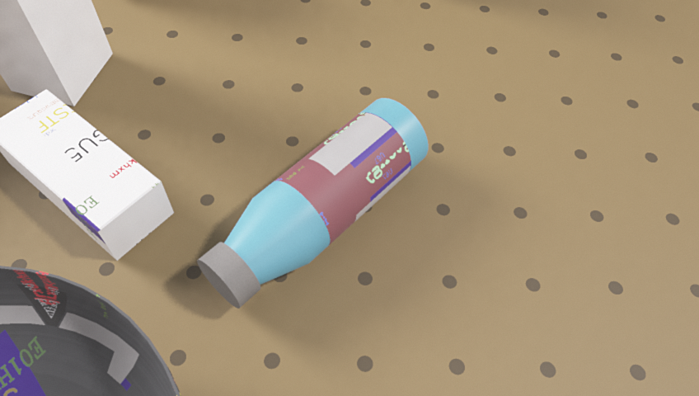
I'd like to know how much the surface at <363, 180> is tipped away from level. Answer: approx. 45°
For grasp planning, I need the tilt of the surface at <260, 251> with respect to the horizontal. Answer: approx. 32°
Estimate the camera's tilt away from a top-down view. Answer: approx. 33°
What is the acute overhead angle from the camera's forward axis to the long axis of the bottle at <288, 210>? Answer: approx. 38°
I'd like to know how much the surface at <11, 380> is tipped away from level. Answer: approx. 32°
